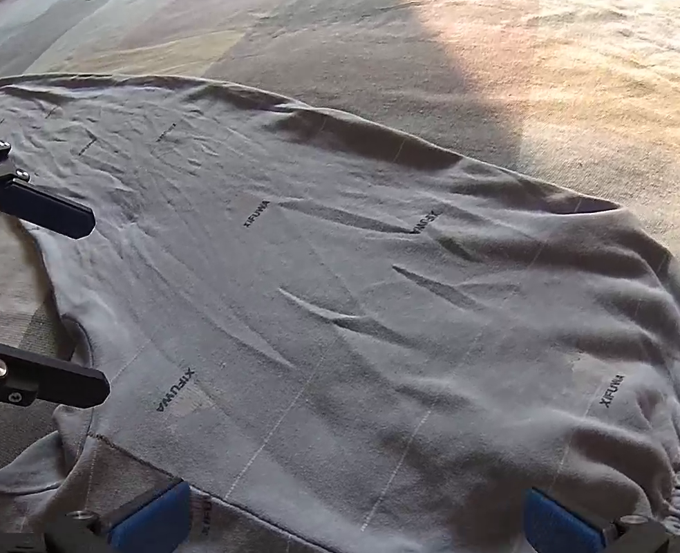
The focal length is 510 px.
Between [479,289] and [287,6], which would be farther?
[287,6]

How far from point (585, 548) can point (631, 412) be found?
3.51 inches

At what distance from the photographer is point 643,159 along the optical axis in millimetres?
252

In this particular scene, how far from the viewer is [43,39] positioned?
2.009ft

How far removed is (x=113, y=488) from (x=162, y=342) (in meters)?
0.071

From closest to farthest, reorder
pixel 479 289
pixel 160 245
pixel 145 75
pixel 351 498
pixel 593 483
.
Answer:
pixel 593 483 → pixel 351 498 → pixel 479 289 → pixel 160 245 → pixel 145 75

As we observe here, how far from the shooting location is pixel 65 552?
66mm

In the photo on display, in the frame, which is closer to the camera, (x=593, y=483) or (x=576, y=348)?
(x=593, y=483)

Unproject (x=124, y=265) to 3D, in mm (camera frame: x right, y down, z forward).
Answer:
(-118, -9, 268)

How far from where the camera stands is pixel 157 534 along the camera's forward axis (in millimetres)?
106

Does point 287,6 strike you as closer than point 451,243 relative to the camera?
No

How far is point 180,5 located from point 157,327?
0.461 meters

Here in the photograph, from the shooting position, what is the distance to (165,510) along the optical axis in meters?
0.111

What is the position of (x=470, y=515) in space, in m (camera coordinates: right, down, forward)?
(0.044, 0.080, 0.157)

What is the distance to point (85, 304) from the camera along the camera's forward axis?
25.5cm

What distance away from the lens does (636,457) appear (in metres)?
0.146

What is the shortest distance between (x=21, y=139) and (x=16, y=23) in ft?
2.053

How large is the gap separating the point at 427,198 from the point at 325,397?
115 mm

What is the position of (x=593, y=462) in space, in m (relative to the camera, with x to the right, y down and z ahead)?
(0.086, 0.060, 0.151)

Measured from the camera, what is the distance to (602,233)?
21.8cm

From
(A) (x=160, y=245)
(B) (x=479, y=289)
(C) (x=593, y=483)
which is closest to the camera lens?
(C) (x=593, y=483)

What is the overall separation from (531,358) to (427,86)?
199mm

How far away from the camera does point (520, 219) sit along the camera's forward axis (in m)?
0.234
